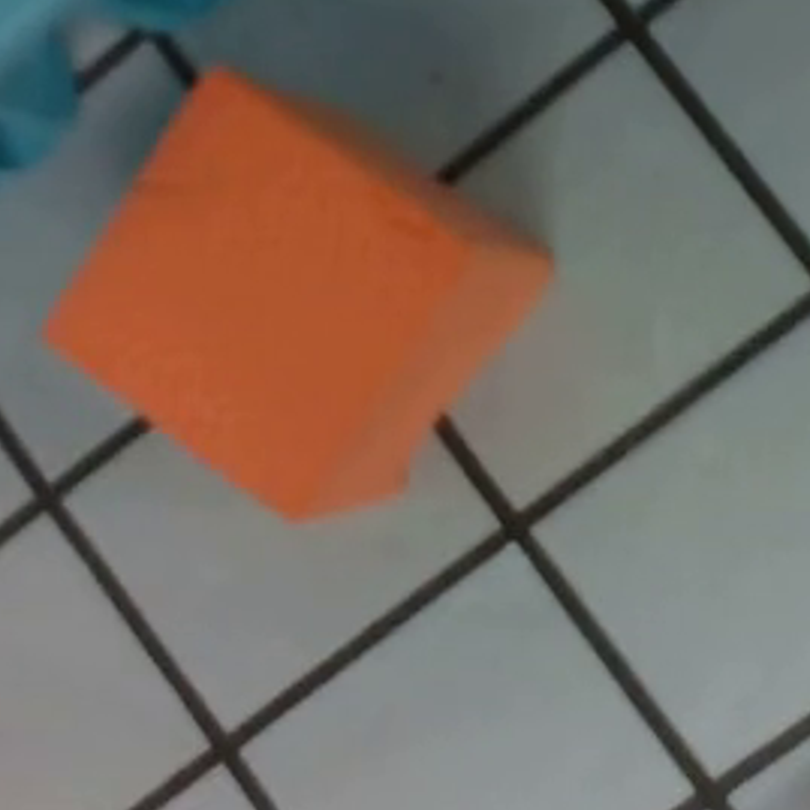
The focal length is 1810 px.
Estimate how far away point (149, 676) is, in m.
0.227
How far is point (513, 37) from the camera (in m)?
0.216
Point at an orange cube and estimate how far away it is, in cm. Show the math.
Location: (290, 299)
Edge pixels: (131, 194), (446, 406)
Span in pixels = sqrt((446 - 131)^2 + (406 - 194)^2) = 380 px
Real span ≈ 4.2 cm
Depth = focal length * real span / span in pixels = 1810 * 4.2 / 380 = 20.0 cm
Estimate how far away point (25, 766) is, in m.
0.231
